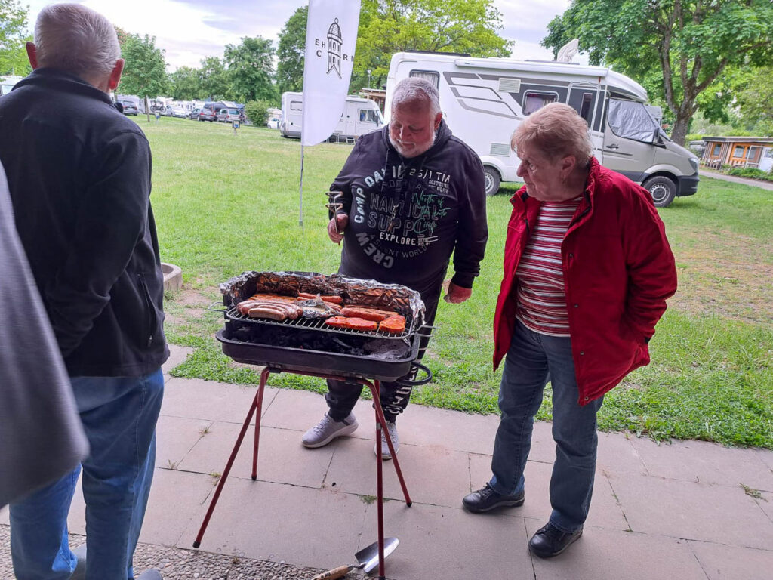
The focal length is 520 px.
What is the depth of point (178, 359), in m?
3.96
